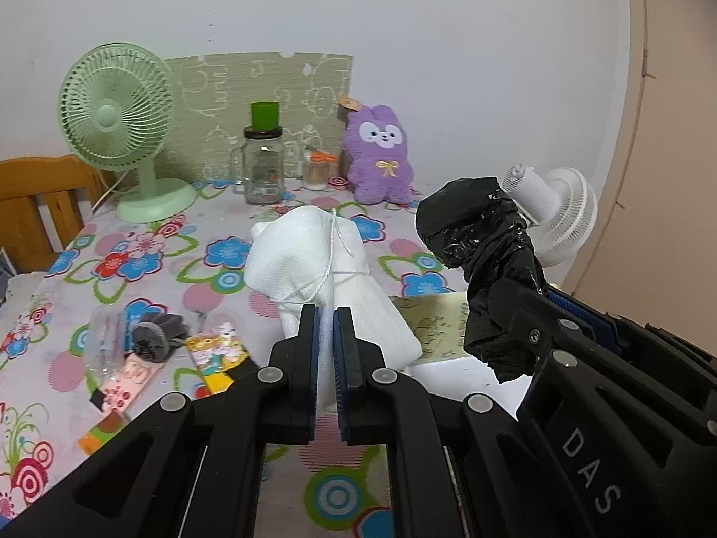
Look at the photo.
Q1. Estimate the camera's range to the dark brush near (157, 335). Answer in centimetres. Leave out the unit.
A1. 25.8

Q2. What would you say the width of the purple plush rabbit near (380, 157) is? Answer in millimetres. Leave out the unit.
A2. 117

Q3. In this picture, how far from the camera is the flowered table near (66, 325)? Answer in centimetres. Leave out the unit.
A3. 28.7

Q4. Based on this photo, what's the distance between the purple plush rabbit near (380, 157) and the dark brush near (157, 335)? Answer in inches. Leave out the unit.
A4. 19.4

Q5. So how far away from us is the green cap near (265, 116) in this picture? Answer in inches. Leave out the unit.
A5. 20.2

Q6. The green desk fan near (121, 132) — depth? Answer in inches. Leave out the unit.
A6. 15.3

